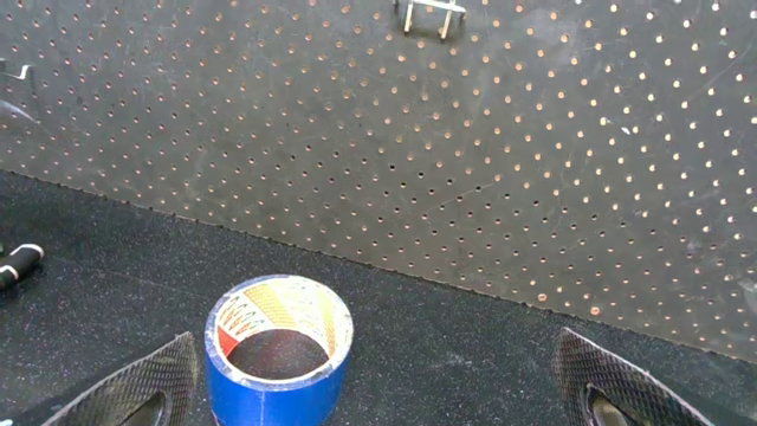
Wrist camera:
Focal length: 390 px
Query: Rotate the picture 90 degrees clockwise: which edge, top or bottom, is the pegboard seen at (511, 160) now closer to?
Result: Bottom.
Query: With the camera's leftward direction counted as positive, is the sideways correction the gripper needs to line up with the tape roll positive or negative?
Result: Positive.
